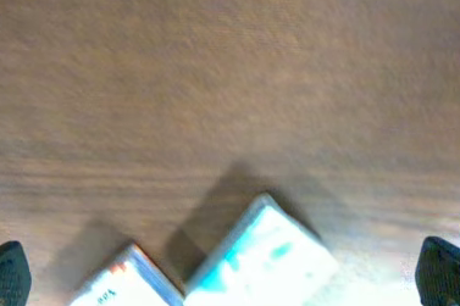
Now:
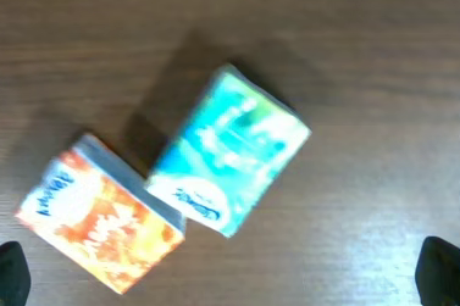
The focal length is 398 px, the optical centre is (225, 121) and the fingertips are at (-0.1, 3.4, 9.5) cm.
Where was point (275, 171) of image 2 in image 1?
[304, 297]
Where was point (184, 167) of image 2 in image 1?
[222, 287]
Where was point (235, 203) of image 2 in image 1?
out of view
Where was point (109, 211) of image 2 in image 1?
out of view
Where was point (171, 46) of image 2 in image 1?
[217, 174]
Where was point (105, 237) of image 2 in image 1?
out of view
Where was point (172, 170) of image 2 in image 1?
[210, 288]
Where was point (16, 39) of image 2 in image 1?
[83, 157]
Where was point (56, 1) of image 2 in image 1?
[123, 128]
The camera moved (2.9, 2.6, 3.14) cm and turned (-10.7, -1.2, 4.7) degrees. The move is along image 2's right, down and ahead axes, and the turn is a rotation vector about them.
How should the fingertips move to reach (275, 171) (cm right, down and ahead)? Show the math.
Same point in image 1: (304, 297)
Lens distortion: small
Corrected for the turn = (304, 297) rotated by (10.7, 1.2, -4.7) degrees = (318, 208)
Disparity in x = 318 - 275 = 43 px
Pixels from centre = 318 - 225 = 93 px
Depth = (focal length * move right - pixels from centre * move ahead) / disparity = (398 * 2.9 - 93 * 3.14) / 43 = (1154.2 - 292.02) / 43 = 862.18 / 43 = 20.1 cm
Right of the camera = (x - centre x) * depth / focal length = (275 - 225) * 20.1 / 398 = 2.5 cm
Down from the camera = (y - centre y) * depth / focal length = (171 - 121) * 20.1 / 398 = 2.5 cm
Offset = (right, down, depth) - fingertips = (2.5, 2.5, 20.1) - (-0.1, 3.4, 9.5) = (2.6, -0.9, 10.6) cm
Would closing now pinch that exact spot? no
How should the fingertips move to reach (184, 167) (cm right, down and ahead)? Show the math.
Same point in image 1: (222, 287)
Lens distortion: small
Corrected for the turn = (222, 287) rotated by (10.7, 1.2, -4.7) degrees = (240, 205)
Disparity in x = 240 - 184 = 56 px
Pixels from centre = 240 - 225 = 15 px
Depth = (focal length * move right - pixels from centre * move ahead) / disparity = (398 * 2.9 - 15 * 3.14) / 56 = (1154.2 - 47.1) / 56 = 1107.1 / 56 = 19.8 cm
Right of the camera = (x - centre x) * depth / focal length = (184 - 225) * 19.8 / 398 = -2.0 cm
Down from the camera = (y - centre y) * depth / focal length = (167 - 121) * 19.8 / 398 = 2.3 cm
Offset = (right, down, depth) - fingertips = (-2.0, 2.3, 19.8) - (-0.1, 3.4, 9.5) = (-1.9, -1.1, 10.3) cm
Would closing now pinch that exact spot? no
